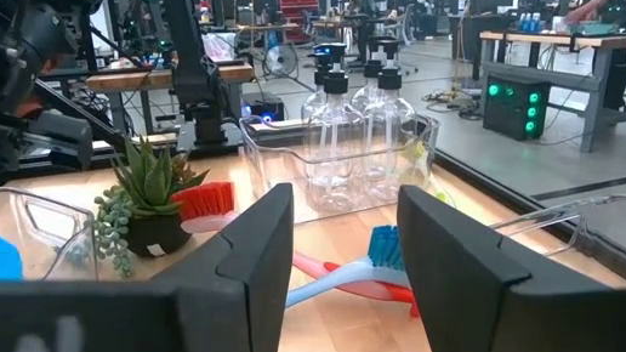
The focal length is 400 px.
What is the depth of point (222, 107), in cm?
74.2
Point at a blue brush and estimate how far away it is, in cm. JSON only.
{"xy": [379, 267], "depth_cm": 33.6}
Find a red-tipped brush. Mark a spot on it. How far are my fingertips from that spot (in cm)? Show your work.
Where the fingertips would meet: pixel (344, 208), depth ≈ 10.9 cm
Red-tipped brush: pixel (206, 209), depth ≈ 39.4 cm
Ahead = object depth − fingertip depth = 39.4 − 10.9 = 28.5 cm
Right of the fingertips ≈ -11.0 cm
Down from the fingertips ≈ 5.0 cm
Distance = √(ahead² + right² + down²) = √(28.5² + (-11.0)² + 5.0²) = 31.0 cm
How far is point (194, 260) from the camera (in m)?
0.065
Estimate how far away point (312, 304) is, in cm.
36.0
